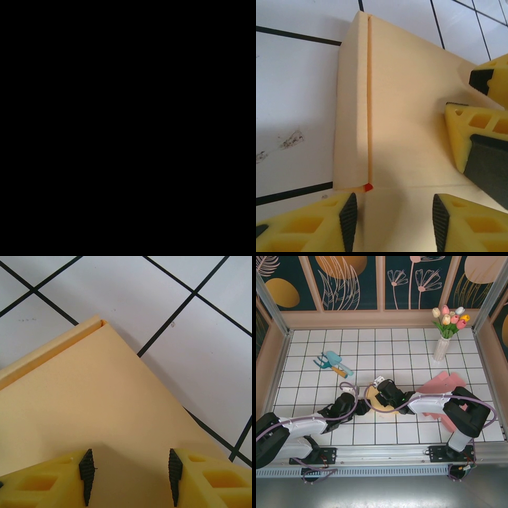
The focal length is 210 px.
how to center the jaws on the box at 403,105? left or right, up or down, how much
Right: 0.5 centimetres, up: 2.9 centimetres.
What is the remaining forward travel for the fingers to reach the box at 403,105?
4.7 centimetres.
